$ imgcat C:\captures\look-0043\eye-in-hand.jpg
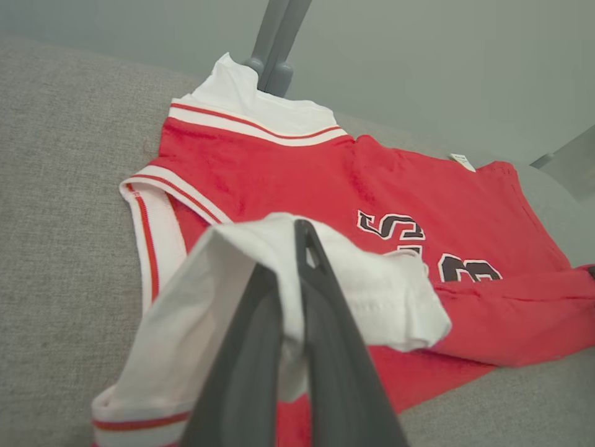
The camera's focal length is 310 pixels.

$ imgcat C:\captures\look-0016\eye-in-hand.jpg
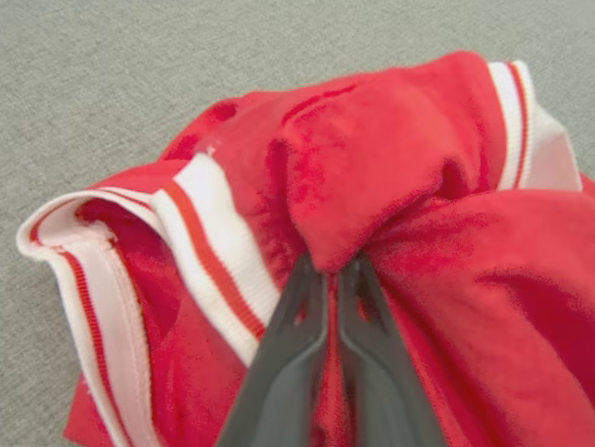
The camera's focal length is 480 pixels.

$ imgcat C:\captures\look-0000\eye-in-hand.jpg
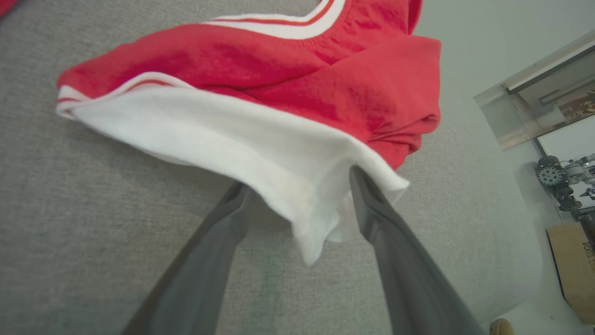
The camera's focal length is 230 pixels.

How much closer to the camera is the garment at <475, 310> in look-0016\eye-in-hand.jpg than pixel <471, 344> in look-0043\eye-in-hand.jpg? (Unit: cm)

12.4 cm.

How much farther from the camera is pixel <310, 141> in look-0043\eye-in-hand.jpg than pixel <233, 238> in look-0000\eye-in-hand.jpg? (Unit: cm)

20.0 cm.

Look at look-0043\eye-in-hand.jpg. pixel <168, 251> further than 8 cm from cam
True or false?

True.

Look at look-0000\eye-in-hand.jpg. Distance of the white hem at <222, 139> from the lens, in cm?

9.8 cm.

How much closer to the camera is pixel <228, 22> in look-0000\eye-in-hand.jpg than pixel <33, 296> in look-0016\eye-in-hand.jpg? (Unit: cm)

3.1 cm.

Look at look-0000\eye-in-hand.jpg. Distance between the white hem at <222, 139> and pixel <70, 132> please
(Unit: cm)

7.3 cm.

